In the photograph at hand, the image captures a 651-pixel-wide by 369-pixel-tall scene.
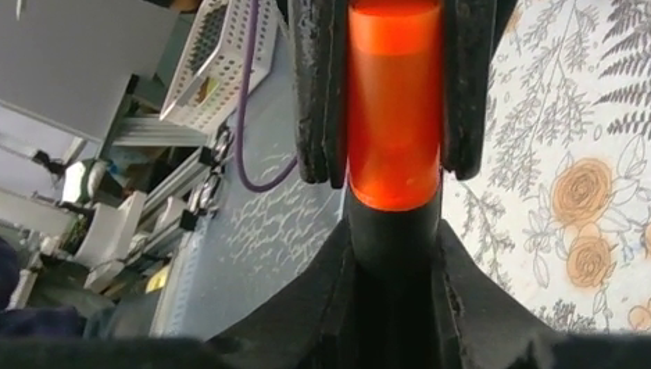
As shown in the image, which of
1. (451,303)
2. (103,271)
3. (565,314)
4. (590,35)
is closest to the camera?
(451,303)

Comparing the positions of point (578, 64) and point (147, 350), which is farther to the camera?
point (578, 64)

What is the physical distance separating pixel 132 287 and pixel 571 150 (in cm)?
89.3

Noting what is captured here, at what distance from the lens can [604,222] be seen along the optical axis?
0.975 ft

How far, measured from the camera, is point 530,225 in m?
0.340

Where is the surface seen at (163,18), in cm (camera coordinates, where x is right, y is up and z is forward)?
(-66.6, 69.2, 255.6)

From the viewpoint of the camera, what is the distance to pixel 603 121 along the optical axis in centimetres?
32.1

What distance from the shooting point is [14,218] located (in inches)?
42.62

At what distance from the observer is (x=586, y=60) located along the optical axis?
34.9 centimetres

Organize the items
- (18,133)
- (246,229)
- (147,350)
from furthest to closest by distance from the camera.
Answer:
(18,133) > (246,229) > (147,350)

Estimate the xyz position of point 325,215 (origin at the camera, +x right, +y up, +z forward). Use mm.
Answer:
(2, -28, 558)

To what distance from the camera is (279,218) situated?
64.1 centimetres

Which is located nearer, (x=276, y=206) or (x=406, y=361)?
(x=406, y=361)

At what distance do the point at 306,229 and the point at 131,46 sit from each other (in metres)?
2.126

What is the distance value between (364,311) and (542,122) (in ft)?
0.932

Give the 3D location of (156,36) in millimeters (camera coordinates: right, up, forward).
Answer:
(-686, 610, 2533)

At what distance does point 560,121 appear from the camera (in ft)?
1.151

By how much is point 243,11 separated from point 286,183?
34.1cm

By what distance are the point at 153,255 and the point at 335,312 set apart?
955mm

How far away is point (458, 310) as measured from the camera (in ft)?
0.282

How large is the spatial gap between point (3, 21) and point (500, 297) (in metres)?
2.509

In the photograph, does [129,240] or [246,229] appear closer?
[246,229]

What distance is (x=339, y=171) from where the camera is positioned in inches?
3.96
